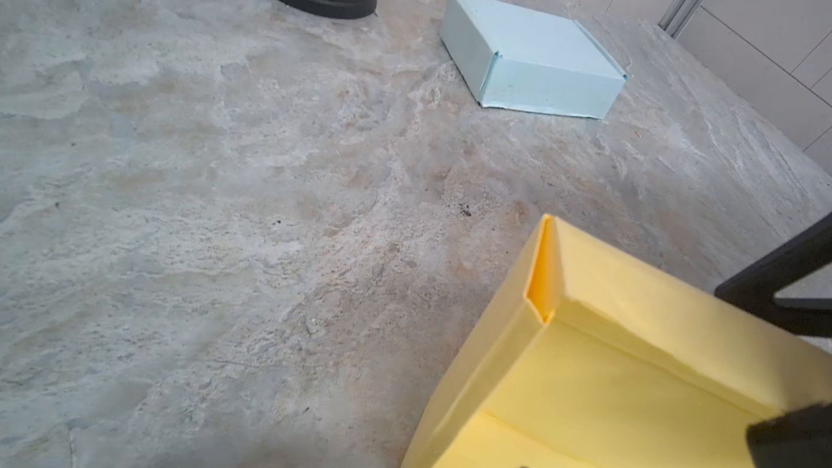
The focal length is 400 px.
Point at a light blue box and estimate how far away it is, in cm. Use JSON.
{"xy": [531, 62], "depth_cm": 33.4}
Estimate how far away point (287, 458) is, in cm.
14.8
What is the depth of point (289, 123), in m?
0.257
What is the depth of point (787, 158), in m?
0.525
